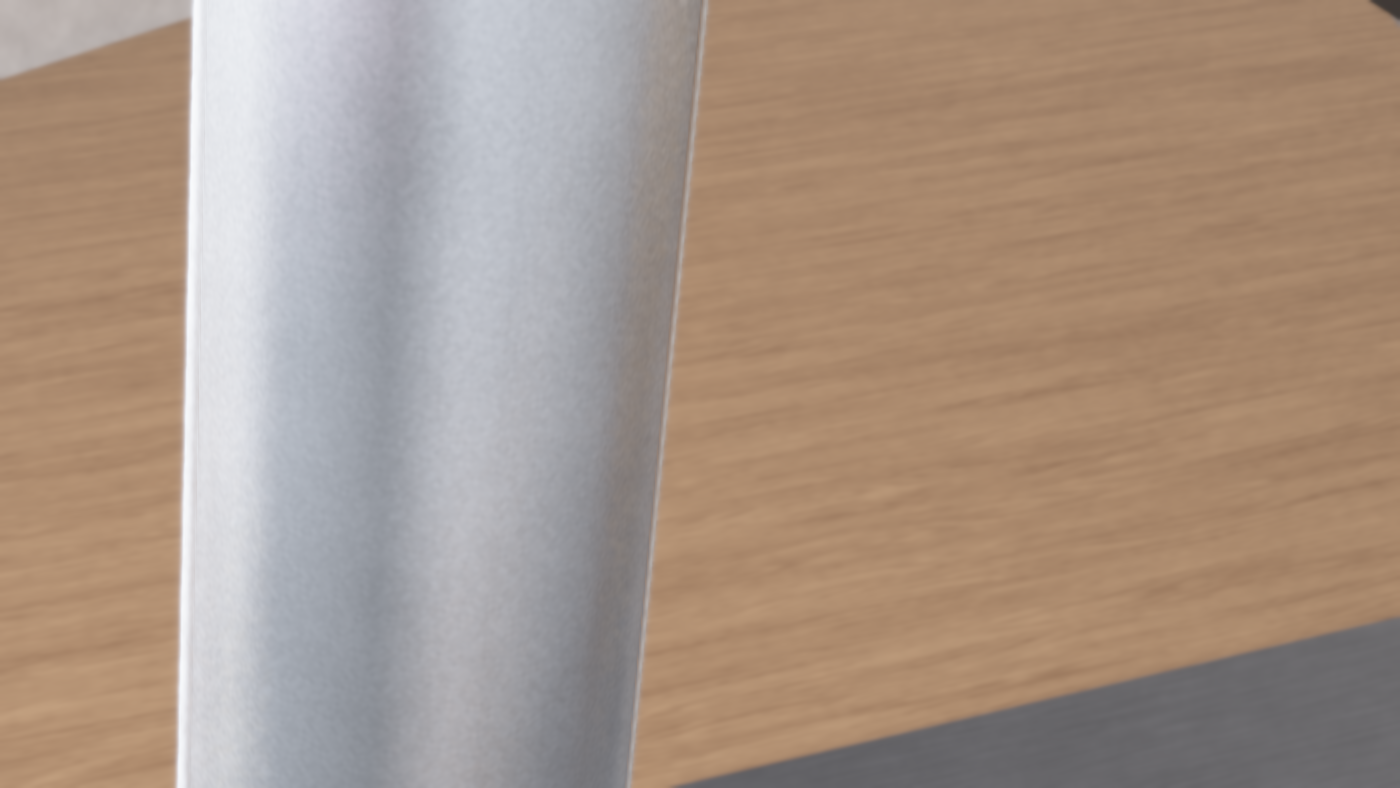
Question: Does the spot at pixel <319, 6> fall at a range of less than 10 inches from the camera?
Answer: yes

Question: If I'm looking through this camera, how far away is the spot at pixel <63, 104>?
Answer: 136.3 inches

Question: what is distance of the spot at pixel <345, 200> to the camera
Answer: 7.1 inches

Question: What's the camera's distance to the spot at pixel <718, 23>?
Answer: 147.9 inches

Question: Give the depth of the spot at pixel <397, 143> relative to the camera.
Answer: 7.0 inches

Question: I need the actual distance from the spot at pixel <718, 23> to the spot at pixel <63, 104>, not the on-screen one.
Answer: 46.0 inches

